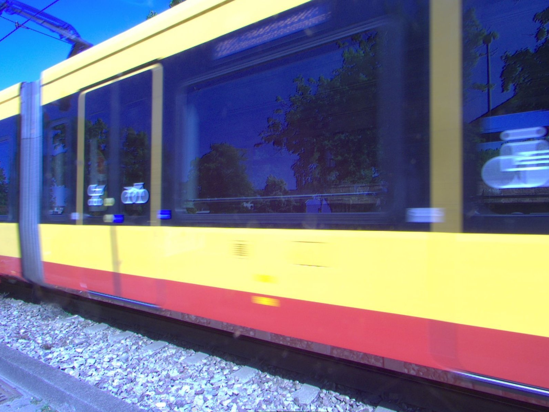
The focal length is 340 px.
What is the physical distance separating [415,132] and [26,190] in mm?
5389

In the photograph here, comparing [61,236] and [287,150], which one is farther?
[61,236]

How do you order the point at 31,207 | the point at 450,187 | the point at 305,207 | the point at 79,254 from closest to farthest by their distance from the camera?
the point at 450,187 < the point at 305,207 < the point at 79,254 < the point at 31,207

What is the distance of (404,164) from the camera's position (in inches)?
79.4

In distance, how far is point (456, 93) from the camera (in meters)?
1.79

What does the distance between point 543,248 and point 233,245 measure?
6.70ft

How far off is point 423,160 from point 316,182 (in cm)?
90

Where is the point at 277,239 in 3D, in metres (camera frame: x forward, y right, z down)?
(2.53, 0.03, 0.24)

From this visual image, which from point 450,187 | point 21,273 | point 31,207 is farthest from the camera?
point 21,273

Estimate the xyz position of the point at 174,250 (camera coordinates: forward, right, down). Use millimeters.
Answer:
(3212, -938, 408)

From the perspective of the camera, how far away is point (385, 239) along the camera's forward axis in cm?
209

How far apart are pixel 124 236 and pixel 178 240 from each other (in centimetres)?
87

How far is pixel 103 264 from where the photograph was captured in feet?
13.0

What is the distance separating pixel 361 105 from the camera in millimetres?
2150

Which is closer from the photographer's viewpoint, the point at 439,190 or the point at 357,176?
the point at 439,190

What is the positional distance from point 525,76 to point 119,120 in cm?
380

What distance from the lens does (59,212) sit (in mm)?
4599

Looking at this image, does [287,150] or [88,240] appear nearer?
[287,150]

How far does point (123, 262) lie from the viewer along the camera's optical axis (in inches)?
146

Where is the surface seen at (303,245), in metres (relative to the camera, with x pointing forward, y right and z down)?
(2.40, 0.21, 0.27)

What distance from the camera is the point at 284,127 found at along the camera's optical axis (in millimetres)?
2481

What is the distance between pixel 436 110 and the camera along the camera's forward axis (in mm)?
1940

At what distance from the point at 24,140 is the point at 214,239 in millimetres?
4373
